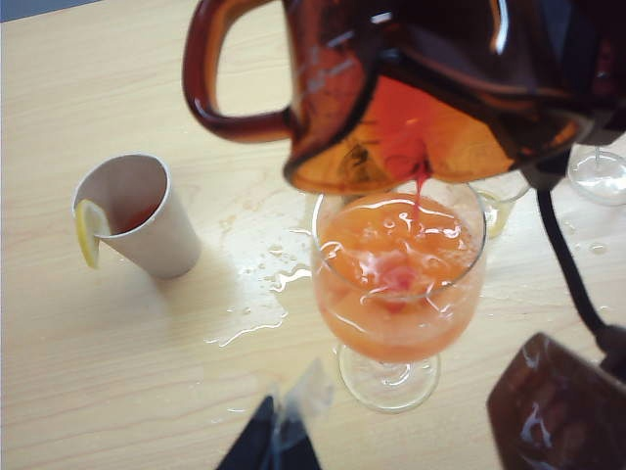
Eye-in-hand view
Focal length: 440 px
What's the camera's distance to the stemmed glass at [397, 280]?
about 18.7 centimetres
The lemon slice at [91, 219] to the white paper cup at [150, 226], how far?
about 3.8 centimetres
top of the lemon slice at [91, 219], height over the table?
about 11.7 centimetres
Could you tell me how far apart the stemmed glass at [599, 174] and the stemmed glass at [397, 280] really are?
about 31.1 centimetres
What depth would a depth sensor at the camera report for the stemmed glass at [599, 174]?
about 39.9 centimetres
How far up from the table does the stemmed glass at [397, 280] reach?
about 17.7 centimetres
